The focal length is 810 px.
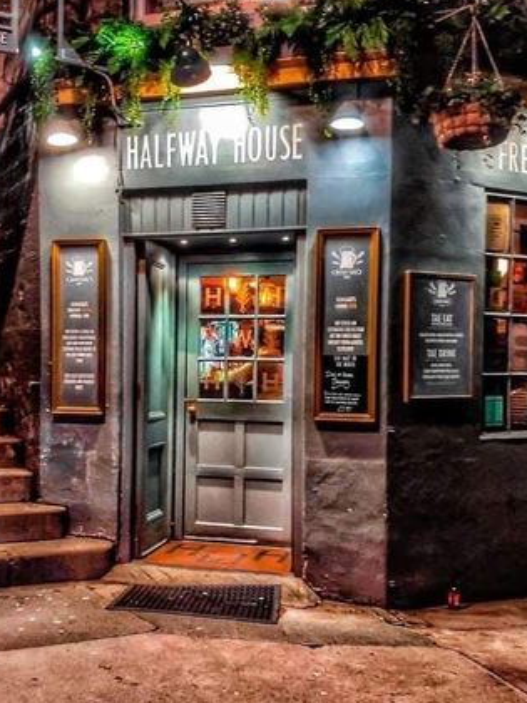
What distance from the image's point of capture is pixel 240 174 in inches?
266

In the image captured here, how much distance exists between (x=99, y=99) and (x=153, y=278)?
5.28 feet

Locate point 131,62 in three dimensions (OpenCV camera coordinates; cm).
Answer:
(-111, -241, 677)

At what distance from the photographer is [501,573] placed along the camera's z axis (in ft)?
22.3

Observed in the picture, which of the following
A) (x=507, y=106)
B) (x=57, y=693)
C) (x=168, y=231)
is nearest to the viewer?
(x=57, y=693)

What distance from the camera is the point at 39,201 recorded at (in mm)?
7317

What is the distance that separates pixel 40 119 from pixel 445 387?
4204 mm

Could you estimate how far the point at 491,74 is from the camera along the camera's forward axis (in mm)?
6691

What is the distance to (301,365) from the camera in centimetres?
688

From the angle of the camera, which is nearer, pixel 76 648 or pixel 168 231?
pixel 76 648

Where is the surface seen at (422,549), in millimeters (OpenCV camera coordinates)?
(1253, 1569, 6433)

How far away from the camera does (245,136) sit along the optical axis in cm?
674

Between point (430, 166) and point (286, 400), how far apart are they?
251 cm

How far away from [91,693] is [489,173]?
16.5 feet

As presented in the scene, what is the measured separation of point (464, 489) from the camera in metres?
6.64

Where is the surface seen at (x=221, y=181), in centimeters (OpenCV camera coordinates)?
(-35, -142, 679)

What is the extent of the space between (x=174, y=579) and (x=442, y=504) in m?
2.27

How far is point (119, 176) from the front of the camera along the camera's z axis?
701cm

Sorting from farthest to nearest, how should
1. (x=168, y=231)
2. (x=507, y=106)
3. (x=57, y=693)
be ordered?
(x=168, y=231) → (x=507, y=106) → (x=57, y=693)

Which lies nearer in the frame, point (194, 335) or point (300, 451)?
point (300, 451)

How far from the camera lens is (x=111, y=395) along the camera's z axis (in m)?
7.01

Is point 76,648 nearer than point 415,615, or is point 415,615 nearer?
point 76,648

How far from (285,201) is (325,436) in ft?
6.42
